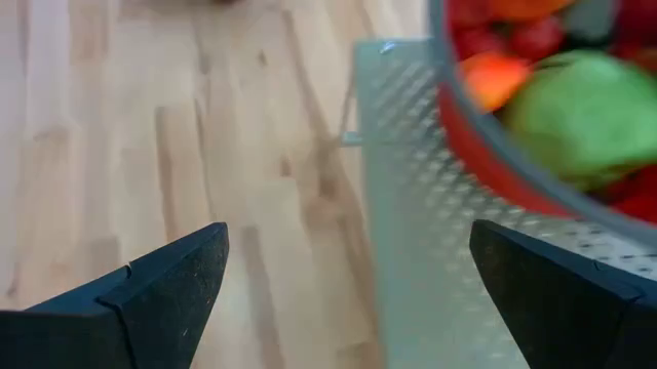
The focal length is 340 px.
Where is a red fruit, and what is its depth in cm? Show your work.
Location: (537, 37)
Opposite edges: (532, 20), (542, 57)
Span in pixels = √((542 − 532)² + (57 − 20)²) = 38 px
Real span ≈ 1.9 cm
Depth = focal length × real span / span in pixels = 340 × 1.9 / 38 = 17.0 cm
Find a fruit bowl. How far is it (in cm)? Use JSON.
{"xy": [537, 185], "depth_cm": 12.9}
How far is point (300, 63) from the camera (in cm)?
39.5
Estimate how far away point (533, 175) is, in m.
0.13
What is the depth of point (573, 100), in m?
0.15
